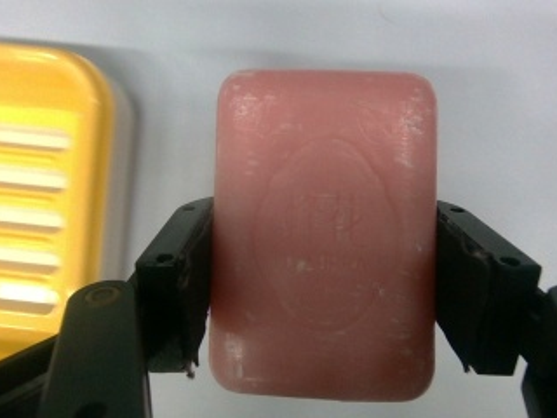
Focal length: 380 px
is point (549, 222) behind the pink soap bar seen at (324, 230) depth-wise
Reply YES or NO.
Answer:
YES
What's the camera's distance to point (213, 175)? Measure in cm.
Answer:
approx. 16.8 centimetres
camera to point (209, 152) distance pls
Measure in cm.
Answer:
approx. 16.8 centimetres
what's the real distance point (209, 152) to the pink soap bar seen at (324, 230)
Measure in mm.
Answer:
approx. 102 millimetres
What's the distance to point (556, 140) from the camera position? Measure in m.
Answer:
approx. 0.166 metres
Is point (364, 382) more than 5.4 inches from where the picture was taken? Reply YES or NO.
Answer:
NO
